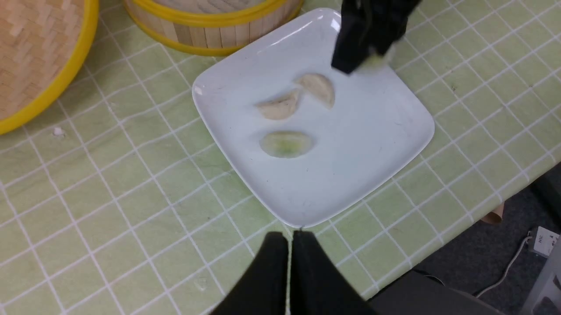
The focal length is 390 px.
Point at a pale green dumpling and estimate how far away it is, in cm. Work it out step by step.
Location: (285, 145)
Edges: (260, 144), (312, 144)
Span in pixels = 312 - 260 = 52 px
Actual span ~ 6.5 cm
Distance from the camera = focal length * actual span / span in pixels = 390 * 6.5 / 52 = 48.8 cm
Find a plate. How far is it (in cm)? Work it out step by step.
Location: (373, 132)
Edges: (256, 41), (369, 192)
Span in pixels = sqrt((369 - 256)**2 + (192 - 41)**2) = 189 px
Actual span ~ 23.7 cm
Distance from the camera = focal length * actual span / span in pixels = 390 * 23.7 / 189 = 48.9 cm
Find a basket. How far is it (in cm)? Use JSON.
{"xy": [47, 31], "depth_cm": 46.4}
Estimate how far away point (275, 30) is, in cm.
50.9
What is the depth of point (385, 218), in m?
0.46
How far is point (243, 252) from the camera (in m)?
0.44
